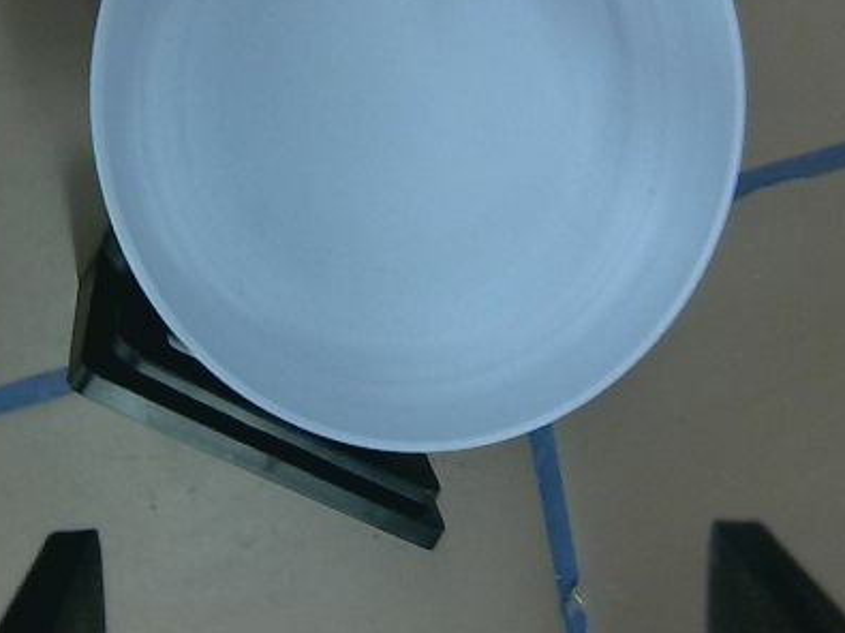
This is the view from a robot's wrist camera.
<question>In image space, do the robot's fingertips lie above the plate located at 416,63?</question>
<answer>no</answer>
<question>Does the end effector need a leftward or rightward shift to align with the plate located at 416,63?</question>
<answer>right</answer>
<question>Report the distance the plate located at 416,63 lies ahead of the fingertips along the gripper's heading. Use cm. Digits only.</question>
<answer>16.7</answer>
